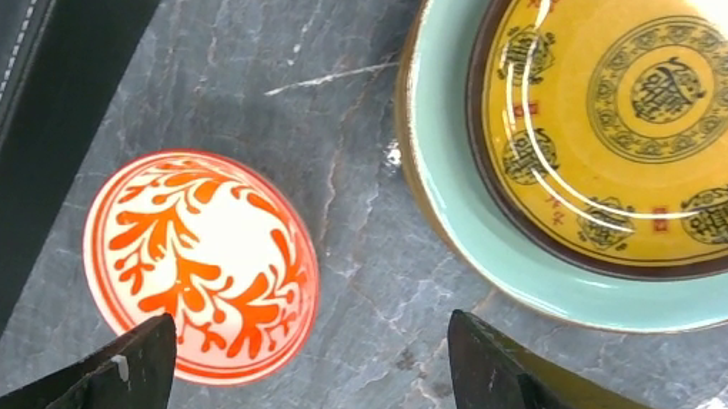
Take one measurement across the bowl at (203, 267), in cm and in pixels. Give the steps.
Physical size ≈ 11.4 cm
Edges: (99, 191), (306, 338)
Apparent size = sqrt((306 - 99)^2 + (338 - 191)^2) = 254 px
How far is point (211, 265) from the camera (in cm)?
30.1
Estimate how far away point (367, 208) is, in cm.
28.6
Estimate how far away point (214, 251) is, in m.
0.299
